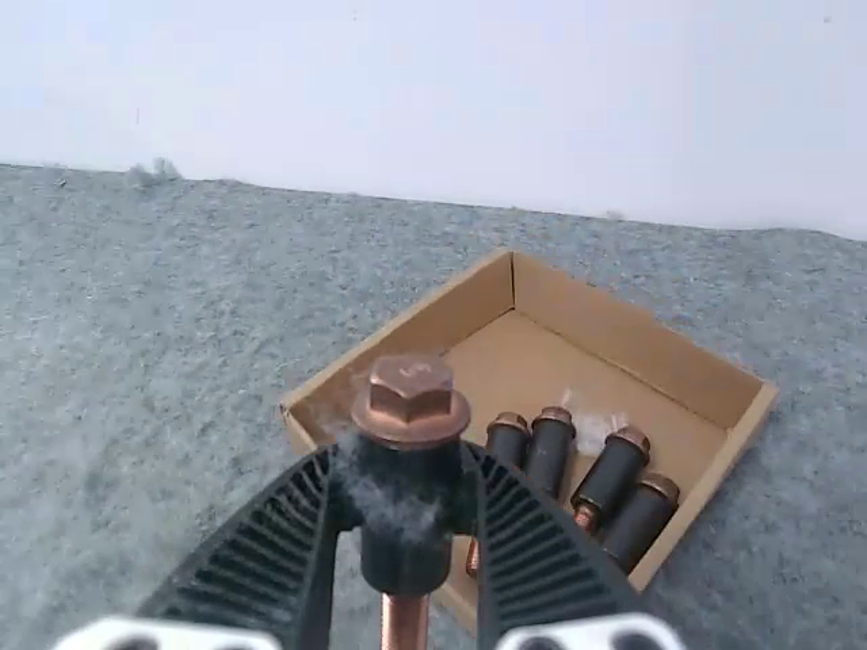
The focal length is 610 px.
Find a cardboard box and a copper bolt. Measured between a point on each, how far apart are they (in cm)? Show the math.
Cardboard box: pixel (524, 332), depth ~ 33.7 cm
Copper bolt: pixel (411, 406), depth ~ 10.4 cm
Gap across the image ~ 5.0 cm
Depth gap = 33.7 - 10.4 = 23.3 cm
Straight-line distance = sqrt(gap across the image**2 + depth gap**2) = sqrt(5.0**2 + 23.3**2) = 23.8 cm
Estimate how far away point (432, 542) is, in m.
0.109
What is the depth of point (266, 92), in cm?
41.7
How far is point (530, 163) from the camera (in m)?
0.407
